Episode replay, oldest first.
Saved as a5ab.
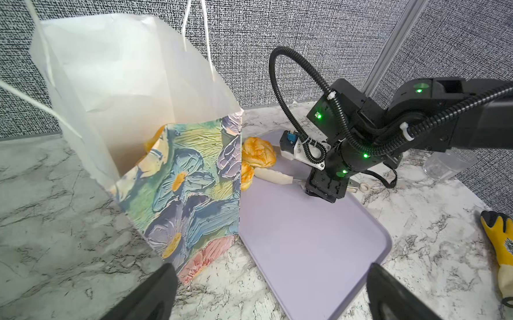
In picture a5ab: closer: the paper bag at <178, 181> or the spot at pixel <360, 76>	paper bag at <178, 181>
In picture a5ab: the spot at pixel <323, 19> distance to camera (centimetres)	55
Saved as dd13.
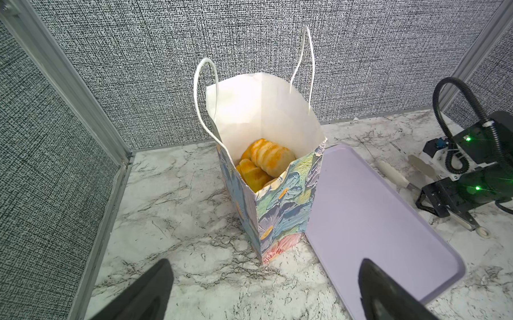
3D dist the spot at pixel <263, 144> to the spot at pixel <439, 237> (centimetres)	42
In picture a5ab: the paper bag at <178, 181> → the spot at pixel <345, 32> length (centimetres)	70
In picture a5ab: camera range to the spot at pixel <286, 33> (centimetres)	54
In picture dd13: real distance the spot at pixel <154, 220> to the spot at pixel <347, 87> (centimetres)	69
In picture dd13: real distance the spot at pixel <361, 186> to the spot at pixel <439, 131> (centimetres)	40
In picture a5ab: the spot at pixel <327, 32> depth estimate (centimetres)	59
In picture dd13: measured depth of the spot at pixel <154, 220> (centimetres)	46
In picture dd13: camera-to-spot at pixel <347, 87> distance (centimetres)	64
